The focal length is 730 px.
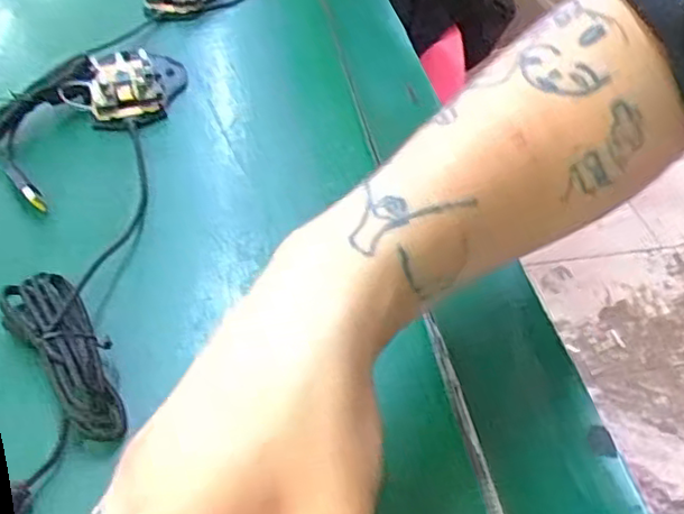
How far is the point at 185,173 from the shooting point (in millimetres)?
442

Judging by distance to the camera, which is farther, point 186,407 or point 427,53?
point 427,53

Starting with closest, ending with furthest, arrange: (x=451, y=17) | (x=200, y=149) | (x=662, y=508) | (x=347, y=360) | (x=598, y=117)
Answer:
(x=347, y=360) → (x=598, y=117) → (x=200, y=149) → (x=662, y=508) → (x=451, y=17)

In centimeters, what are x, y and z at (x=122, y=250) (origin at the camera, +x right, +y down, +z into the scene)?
(-11.6, -0.3, 38.3)

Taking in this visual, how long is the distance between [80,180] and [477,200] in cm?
30.2

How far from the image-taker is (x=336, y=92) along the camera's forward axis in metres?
0.54

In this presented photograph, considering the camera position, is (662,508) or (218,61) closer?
(218,61)

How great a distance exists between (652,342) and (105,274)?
119.5 cm

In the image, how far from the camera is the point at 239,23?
0.62m

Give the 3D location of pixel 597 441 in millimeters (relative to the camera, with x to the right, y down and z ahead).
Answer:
(101, 73, 287)

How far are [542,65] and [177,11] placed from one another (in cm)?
44.9

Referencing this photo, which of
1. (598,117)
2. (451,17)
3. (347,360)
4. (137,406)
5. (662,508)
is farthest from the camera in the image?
(451,17)

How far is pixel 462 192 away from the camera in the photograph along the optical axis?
249 mm

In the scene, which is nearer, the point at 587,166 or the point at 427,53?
the point at 587,166

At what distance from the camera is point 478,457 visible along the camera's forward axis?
0.965 feet

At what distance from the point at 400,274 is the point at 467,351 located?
11.1cm

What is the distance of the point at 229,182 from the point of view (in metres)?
0.44

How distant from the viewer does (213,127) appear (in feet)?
1.61

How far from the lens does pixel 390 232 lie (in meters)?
0.23

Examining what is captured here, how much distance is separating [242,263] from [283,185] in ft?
0.24

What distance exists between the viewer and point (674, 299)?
1408 millimetres

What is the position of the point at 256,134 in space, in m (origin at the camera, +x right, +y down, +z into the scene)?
(-0.057, -0.082, 0.486)

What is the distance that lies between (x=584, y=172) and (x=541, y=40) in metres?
0.06
